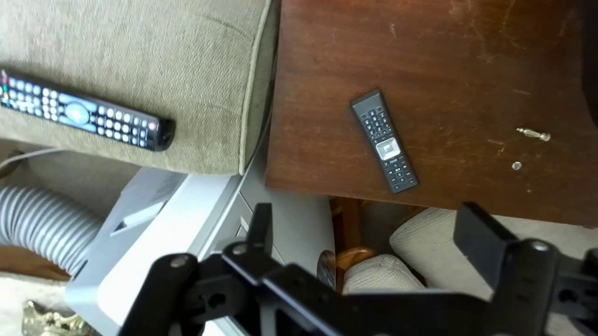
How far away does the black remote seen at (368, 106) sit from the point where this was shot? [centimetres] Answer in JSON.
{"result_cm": 54}

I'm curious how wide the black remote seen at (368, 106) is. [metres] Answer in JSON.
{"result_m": 0.04}

